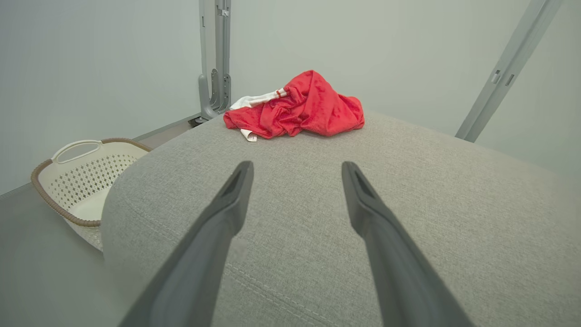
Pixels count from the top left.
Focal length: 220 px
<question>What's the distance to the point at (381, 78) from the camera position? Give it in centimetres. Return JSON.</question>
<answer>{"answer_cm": 72.7}</answer>
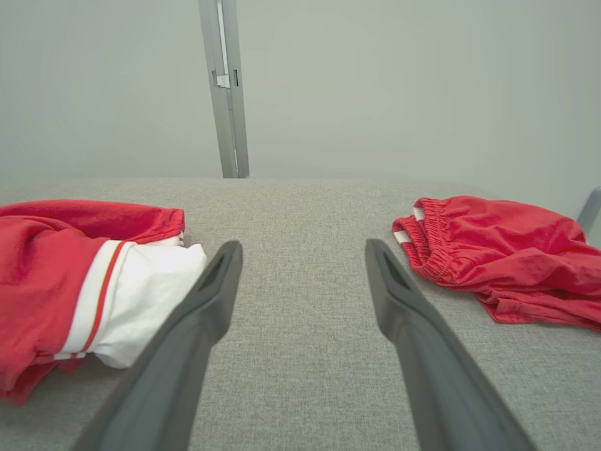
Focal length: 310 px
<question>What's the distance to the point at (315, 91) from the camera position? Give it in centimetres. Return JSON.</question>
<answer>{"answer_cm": 67.4}</answer>
